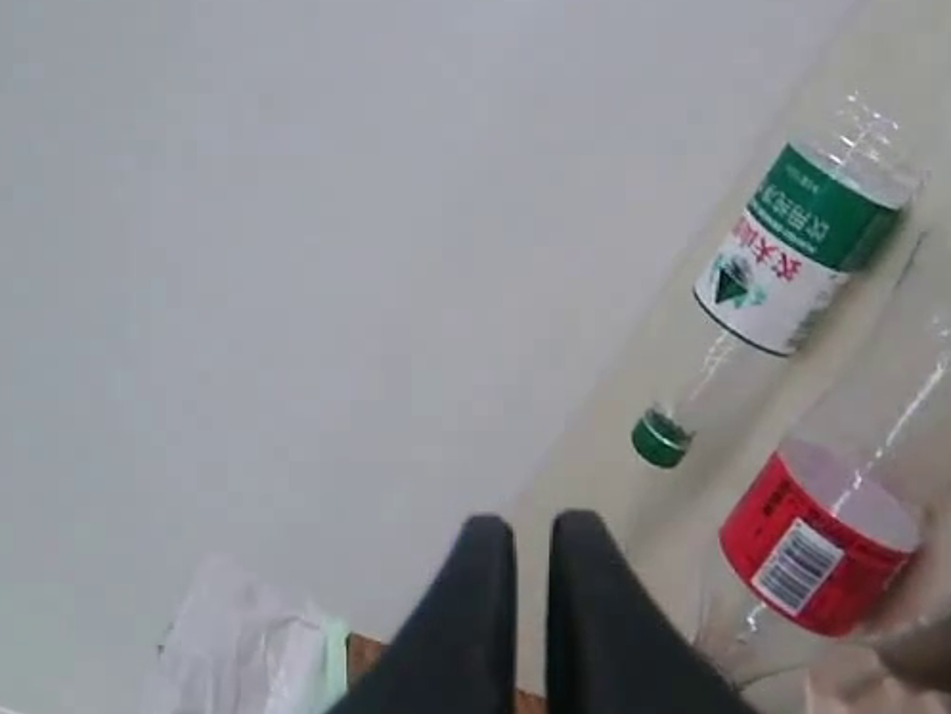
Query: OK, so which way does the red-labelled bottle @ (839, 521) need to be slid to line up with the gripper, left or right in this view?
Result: Left.
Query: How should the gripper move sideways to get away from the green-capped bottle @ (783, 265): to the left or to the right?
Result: Left.
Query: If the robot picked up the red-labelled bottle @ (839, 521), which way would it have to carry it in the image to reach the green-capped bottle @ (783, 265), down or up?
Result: Up.
